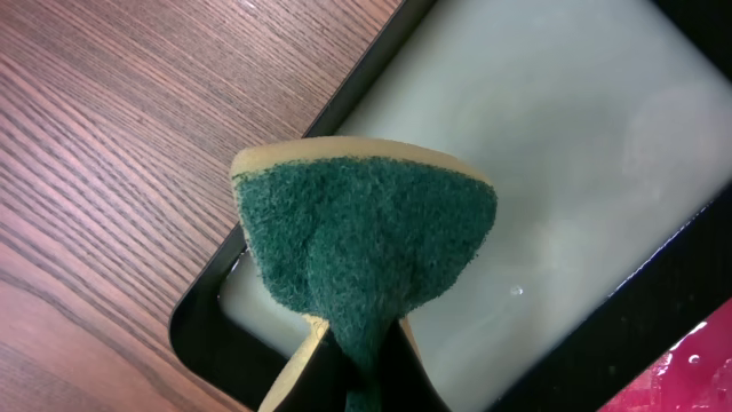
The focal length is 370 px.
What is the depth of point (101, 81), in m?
0.186
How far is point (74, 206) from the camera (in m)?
0.201
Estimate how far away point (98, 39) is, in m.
0.181
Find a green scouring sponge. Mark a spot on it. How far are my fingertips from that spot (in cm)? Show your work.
Where the fingertips would meet: pixel (362, 338), depth ≈ 9.5 cm
Green scouring sponge: pixel (367, 211), depth ≈ 7.3 cm
Forward = object depth − fingertip depth = 7.3 − 9.5 = -2.2 cm
Right of the fingertips ≈ 0.1 cm
Down from the fingertips ≈ -3.3 cm
Straight-line distance = √(forward² + right² + down²) = √((-2.2)² + 0.1² + (-3.3)²) = 4.0 cm
